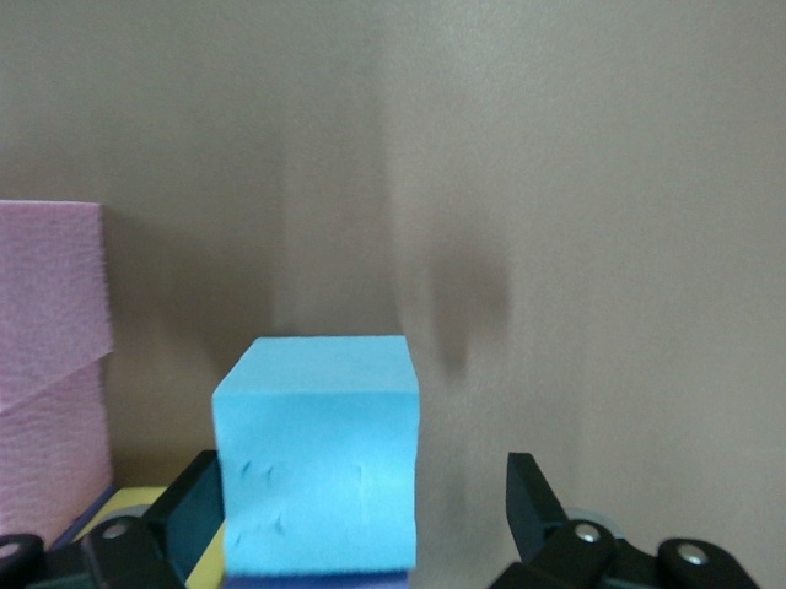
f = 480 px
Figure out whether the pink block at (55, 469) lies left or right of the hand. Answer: left
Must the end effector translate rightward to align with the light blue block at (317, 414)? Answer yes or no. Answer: no
